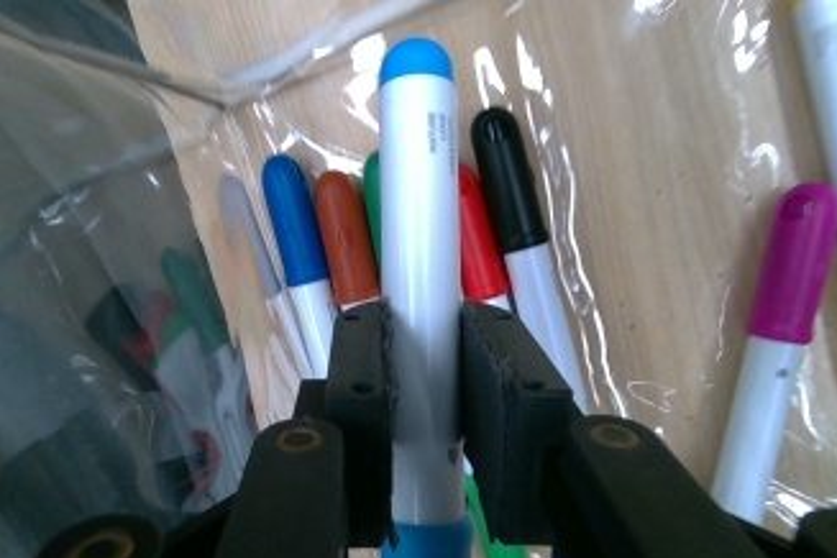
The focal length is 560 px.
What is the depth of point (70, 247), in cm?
23.8
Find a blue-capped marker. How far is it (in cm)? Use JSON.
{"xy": [290, 208], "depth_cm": 19.2}
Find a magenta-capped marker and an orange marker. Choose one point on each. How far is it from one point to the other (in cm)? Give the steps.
Magenta-capped marker: pixel (797, 262), depth ≈ 16.0 cm
Orange marker: pixel (341, 211), depth ≈ 18.9 cm
Difference across the image ≈ 13.6 cm
Depth difference = 18.9 - 16.0 = 2.9 cm
Straight-line distance = √(difference across the image² + depth difference²) = √(13.6² + 2.9²) = 13.9 cm
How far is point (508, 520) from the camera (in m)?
0.081
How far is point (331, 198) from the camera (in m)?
0.189
